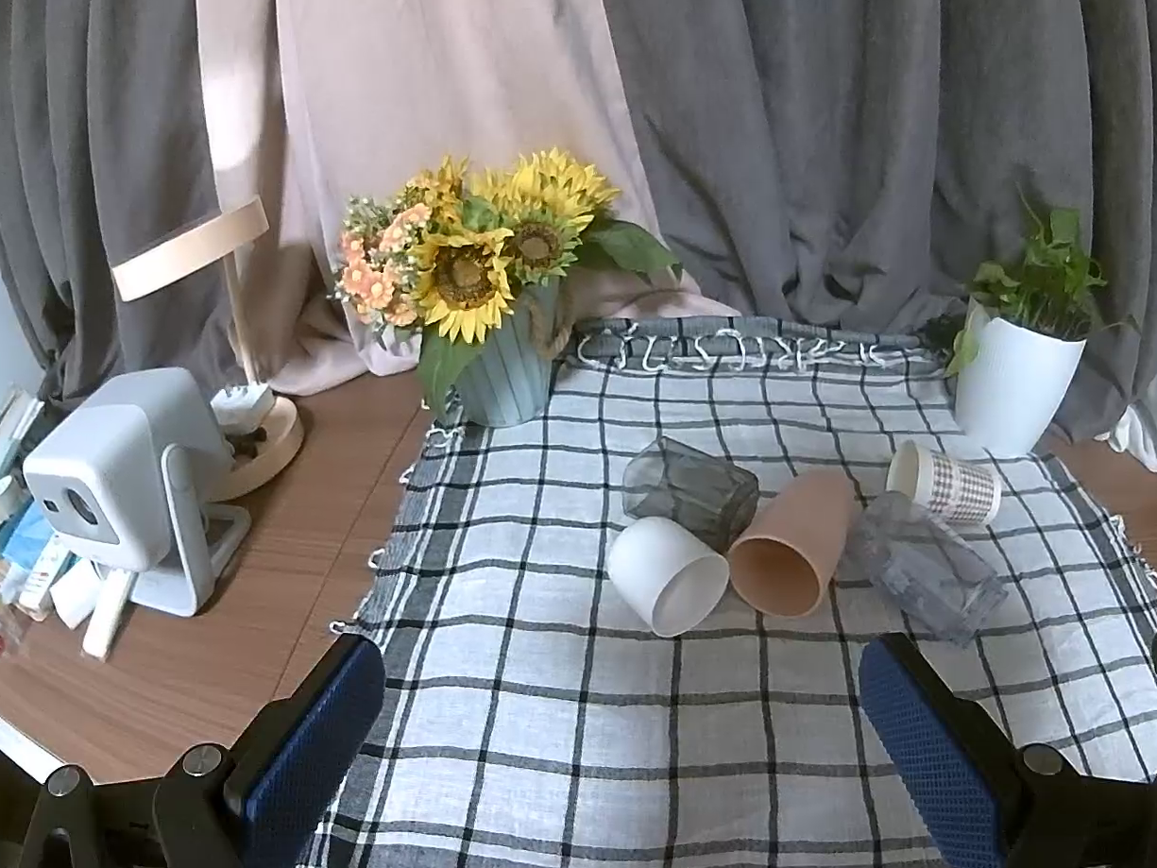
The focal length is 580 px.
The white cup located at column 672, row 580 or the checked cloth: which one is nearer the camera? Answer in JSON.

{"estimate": "checked cloth"}

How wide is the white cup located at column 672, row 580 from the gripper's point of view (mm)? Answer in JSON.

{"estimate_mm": 84}

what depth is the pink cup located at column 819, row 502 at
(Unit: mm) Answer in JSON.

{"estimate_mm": 403}

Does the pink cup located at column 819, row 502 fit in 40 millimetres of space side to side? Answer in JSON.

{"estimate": false}

